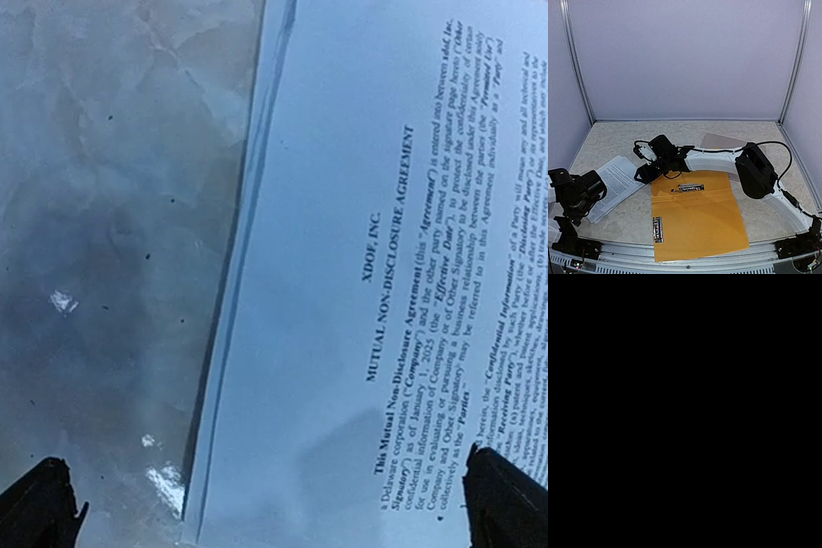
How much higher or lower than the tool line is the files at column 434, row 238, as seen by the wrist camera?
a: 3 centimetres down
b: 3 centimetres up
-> b
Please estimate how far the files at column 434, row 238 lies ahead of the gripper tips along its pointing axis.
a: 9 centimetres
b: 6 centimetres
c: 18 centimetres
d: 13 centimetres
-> b
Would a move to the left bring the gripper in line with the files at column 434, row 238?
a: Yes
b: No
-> b
